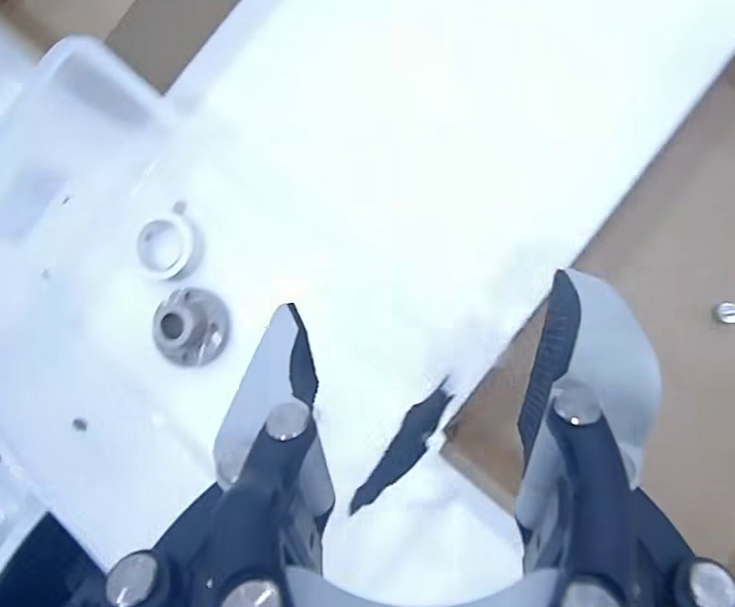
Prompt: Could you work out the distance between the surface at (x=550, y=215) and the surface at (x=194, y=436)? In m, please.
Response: 0.285 meters

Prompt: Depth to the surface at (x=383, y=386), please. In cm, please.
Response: 31.1 centimeters

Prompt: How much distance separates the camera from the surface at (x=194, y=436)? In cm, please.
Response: 34.0 centimeters

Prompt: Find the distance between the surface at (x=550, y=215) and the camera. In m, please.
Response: 0.294 meters

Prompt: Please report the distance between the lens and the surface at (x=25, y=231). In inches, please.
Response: 13.4 inches

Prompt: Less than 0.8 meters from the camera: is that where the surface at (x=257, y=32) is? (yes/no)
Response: yes

